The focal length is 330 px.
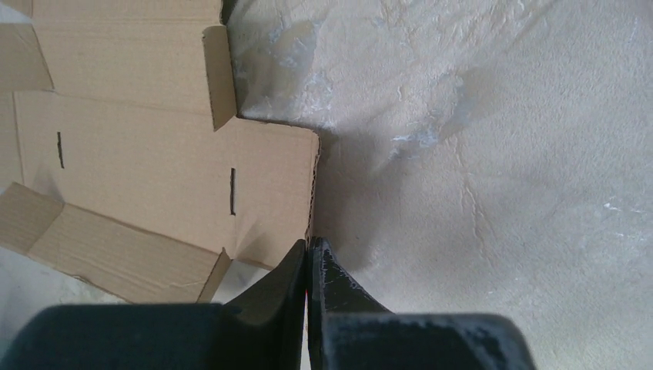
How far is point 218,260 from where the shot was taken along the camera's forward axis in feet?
0.684

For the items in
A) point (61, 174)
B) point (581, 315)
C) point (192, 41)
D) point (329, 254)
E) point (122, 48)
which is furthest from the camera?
point (61, 174)

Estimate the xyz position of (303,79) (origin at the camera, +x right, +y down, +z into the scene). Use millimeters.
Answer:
(-15, -56, 172)

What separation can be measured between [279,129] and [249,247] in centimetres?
7.6

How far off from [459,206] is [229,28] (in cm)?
15.5

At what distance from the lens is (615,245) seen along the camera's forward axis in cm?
13.1

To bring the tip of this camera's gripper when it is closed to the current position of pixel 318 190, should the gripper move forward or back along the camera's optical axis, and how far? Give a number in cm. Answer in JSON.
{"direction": "forward", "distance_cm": 3.2}

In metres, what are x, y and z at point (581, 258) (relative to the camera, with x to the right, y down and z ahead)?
(0.105, 0.030, 0.137)

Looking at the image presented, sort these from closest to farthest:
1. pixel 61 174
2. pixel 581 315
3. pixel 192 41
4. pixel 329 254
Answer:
1. pixel 329 254
2. pixel 581 315
3. pixel 192 41
4. pixel 61 174

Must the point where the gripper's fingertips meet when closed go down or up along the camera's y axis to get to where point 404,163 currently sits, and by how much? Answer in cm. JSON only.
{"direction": "up", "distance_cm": 3.6}

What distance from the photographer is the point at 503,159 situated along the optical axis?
14.2 cm

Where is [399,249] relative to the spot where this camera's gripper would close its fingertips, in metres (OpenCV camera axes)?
(0.042, 0.007, 0.020)

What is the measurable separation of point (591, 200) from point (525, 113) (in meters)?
0.044

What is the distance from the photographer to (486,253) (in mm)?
152

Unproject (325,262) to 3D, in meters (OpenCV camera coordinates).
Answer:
(-0.002, 0.025, 0.109)

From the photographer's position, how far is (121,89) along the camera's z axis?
21.6 cm

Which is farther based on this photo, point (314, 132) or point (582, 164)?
point (314, 132)

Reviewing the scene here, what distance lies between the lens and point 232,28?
0.183m

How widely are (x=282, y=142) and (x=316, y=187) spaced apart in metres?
0.031

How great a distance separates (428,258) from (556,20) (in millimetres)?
113

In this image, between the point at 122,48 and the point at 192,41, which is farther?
the point at 122,48

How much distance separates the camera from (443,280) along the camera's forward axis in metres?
0.162

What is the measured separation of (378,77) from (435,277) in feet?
0.333

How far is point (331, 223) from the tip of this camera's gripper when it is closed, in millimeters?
34

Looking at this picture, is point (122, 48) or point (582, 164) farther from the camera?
point (122, 48)

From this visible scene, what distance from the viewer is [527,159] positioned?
0.453 ft

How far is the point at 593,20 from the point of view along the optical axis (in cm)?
12.1
